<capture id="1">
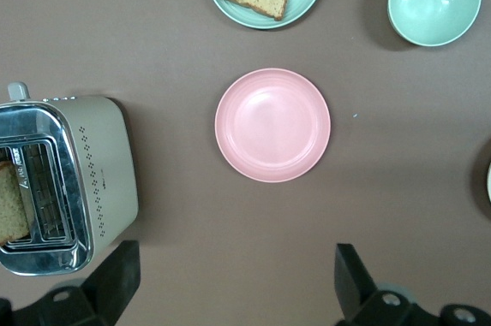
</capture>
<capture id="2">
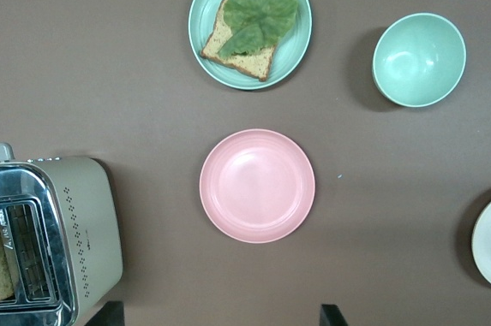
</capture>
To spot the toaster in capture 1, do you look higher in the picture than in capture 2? Yes
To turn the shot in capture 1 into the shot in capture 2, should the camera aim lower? No
